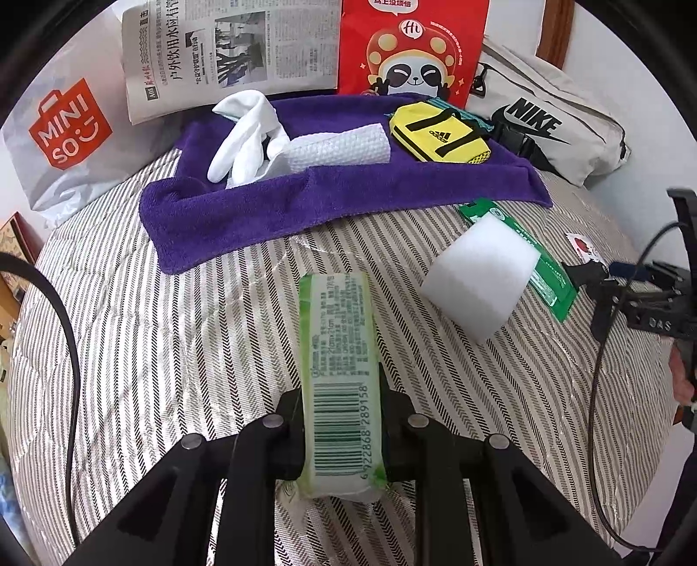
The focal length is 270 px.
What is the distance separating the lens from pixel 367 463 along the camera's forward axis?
0.228ft

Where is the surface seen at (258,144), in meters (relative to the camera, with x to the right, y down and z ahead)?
(-0.072, -0.134, 0.191)

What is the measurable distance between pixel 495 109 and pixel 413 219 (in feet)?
1.11

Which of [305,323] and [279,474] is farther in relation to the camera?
[305,323]

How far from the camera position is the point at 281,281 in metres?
0.16

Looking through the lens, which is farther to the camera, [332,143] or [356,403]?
[332,143]

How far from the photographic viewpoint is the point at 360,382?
0.08m

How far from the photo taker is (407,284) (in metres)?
0.16

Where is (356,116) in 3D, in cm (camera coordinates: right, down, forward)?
(1.6, -24.6, 29.3)

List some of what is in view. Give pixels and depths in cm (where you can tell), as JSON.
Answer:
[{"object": "beige fabric waist bag", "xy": [562, 126]}, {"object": "green-and-white wrapped tissue pack", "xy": [342, 375], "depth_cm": 8.6}, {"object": "panda", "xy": [414, 48]}, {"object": "white plastic shopping bag", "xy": [65, 144]}]

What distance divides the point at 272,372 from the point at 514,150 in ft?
1.48

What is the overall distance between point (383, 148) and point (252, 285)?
0.12 metres

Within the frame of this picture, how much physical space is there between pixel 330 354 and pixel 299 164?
0.403 ft

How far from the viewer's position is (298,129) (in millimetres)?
269

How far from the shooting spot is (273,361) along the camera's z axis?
0.13m

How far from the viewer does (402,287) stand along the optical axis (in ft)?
0.52

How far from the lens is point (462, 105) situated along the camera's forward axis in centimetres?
33.0

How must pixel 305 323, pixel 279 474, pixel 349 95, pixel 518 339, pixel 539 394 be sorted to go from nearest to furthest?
pixel 279 474, pixel 305 323, pixel 539 394, pixel 518 339, pixel 349 95
